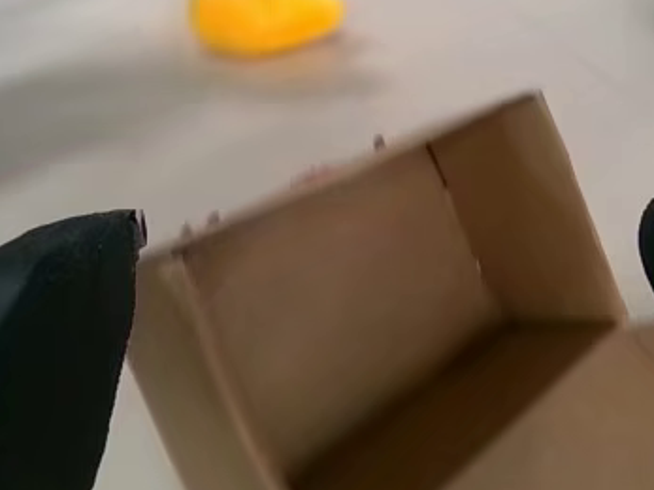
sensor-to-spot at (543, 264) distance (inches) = 10
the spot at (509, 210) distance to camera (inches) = 11
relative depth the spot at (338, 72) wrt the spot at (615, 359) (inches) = 9
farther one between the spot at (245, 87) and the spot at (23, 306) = spot at (245, 87)
